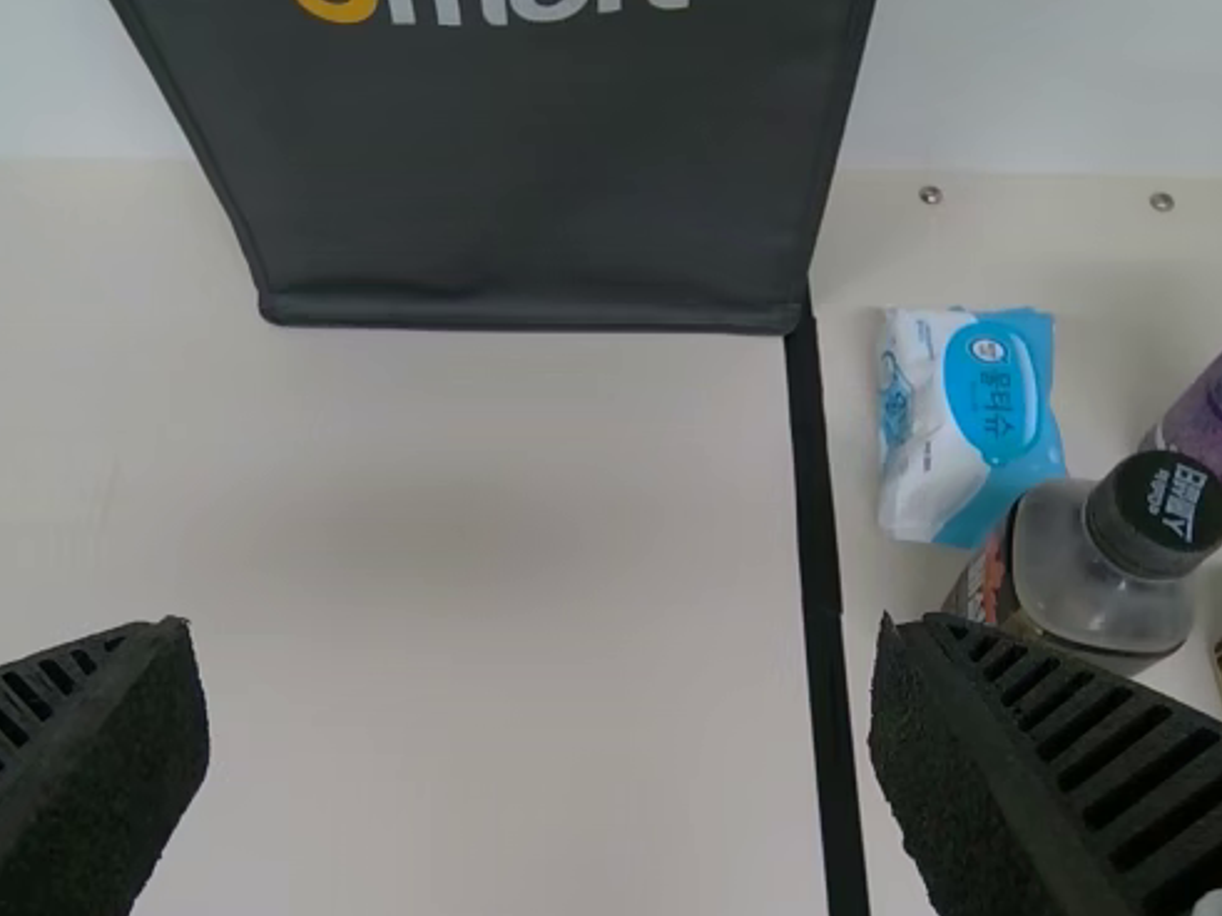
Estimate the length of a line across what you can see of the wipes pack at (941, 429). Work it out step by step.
True size ≈ 8.8 cm
Opposite edges: (877, 429), (1058, 429)
Size in the image = 1058 - 877 = 181 px
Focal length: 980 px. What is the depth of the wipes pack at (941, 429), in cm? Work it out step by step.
Distance = focal length × true size / size in the image = 980 × 8.8 / 181 = 47.6 cm
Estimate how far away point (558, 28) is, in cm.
39.1
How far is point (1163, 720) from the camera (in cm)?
8.6
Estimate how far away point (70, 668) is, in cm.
9.7
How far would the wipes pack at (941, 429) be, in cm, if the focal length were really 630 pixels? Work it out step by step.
Distance = focal length × true size / size in the image = 630 × 8.8 / 181 = 30.6 cm
